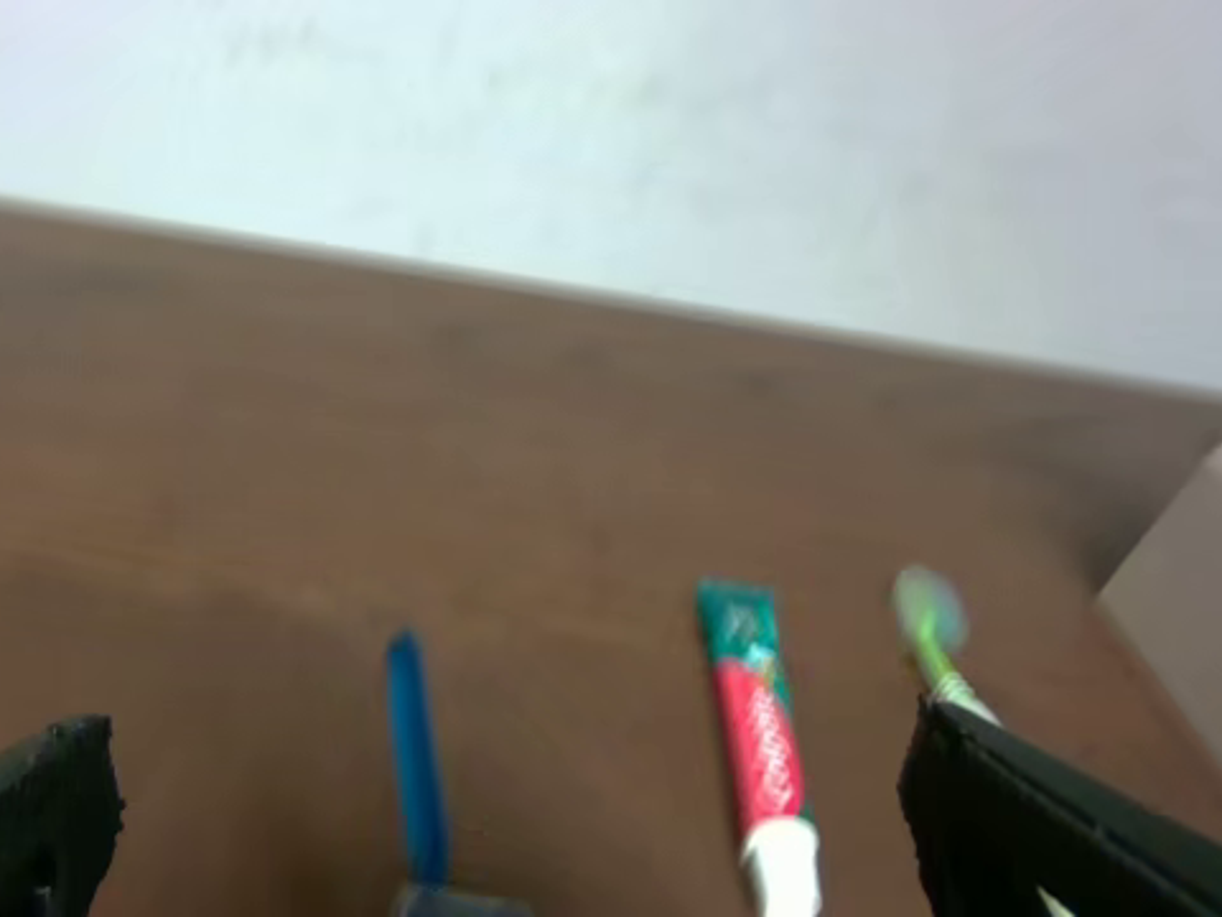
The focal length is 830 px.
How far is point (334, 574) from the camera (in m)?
0.339
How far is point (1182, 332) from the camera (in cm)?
59.9
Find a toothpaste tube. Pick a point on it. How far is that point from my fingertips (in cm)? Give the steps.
Where the fingertips would meet: pixel (486, 753), depth: about 9.5 cm
Toothpaste tube: pixel (734, 607), depth: about 34.1 cm
Ahead = object depth - fingertip depth = 34.1 - 9.5 = 24.6 cm
Right of the fingertips: about 10.0 cm
Down from the fingertips: about 2.7 cm
Total distance = sqrt(ahead^2 + right^2 + down^2) = sqrt(24.6^2 + 10.0^2 + 2.7^2) = 26.7 cm
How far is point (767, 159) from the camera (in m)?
0.541
